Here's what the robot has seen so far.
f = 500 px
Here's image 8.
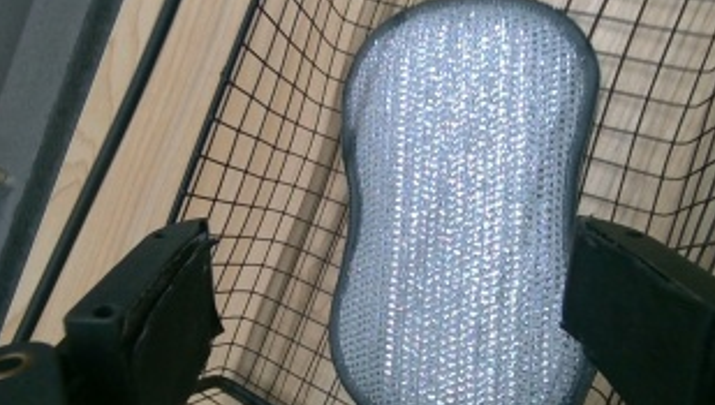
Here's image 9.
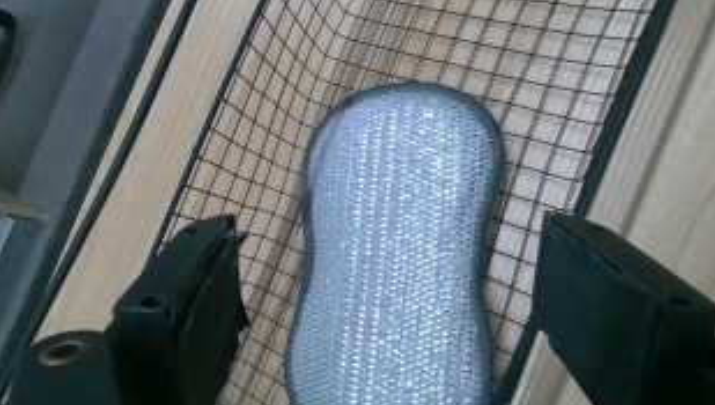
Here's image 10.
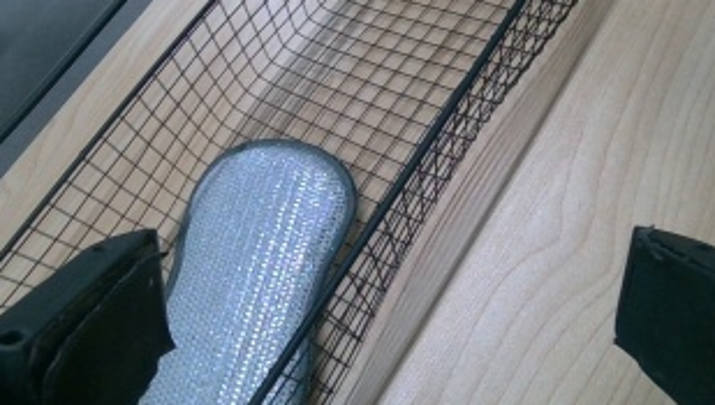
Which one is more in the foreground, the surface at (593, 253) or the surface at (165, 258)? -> the surface at (593, 253)
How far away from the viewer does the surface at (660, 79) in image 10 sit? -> The surface at (660, 79) in image 10 sits about 25.9 cm away.
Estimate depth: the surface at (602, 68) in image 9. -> Estimated at 22.8 cm.
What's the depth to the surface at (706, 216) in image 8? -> About 17.9 cm.
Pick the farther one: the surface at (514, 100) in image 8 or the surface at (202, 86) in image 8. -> The surface at (202, 86) in image 8 is the farther one.
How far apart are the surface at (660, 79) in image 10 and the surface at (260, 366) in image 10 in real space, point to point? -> About 24.1 cm, straight-line.
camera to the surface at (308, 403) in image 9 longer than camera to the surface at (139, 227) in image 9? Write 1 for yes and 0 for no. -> 0
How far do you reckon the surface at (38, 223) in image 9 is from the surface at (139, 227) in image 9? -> ~110.4 cm
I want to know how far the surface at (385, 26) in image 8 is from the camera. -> That's 21.1 cm.
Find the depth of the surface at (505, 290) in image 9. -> 22.4 cm, roughly.
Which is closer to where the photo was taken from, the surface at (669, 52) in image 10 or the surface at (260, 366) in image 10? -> the surface at (260, 366) in image 10
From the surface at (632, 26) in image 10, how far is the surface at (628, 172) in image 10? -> Just about 8.7 cm.
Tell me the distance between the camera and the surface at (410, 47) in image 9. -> Close to 26.8 cm.
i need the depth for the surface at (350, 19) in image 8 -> 23.8 cm or so.
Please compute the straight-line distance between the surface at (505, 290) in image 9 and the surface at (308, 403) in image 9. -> Estimated: 10.3 cm.
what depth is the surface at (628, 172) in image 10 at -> It's 24.4 cm away.
